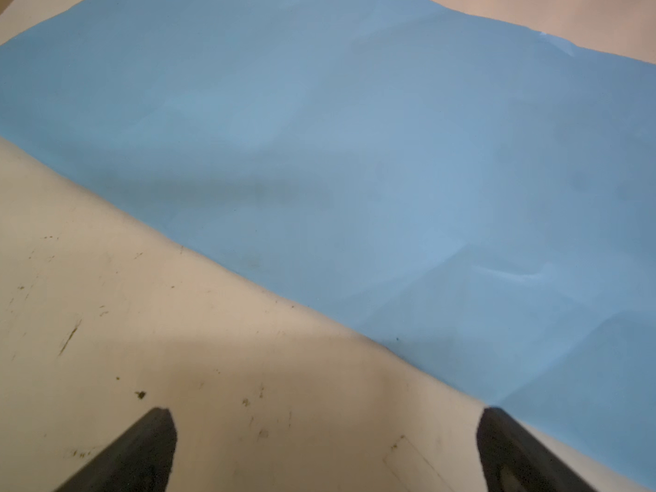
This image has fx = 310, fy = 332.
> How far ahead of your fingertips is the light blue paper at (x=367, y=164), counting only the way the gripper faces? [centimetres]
13.0 centimetres
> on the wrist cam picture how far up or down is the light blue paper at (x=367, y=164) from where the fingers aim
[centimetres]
4.5 centimetres up
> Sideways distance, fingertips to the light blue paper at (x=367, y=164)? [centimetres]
2.6 centimetres right
